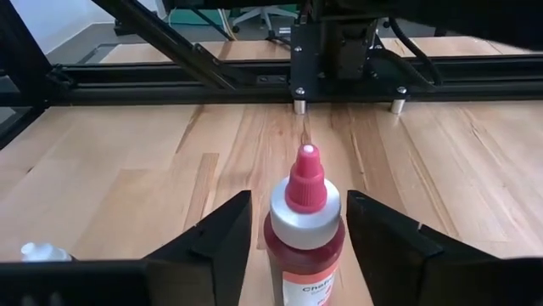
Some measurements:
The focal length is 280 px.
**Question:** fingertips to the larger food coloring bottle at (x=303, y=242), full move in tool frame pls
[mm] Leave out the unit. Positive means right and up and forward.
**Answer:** [-1, -11, -11]

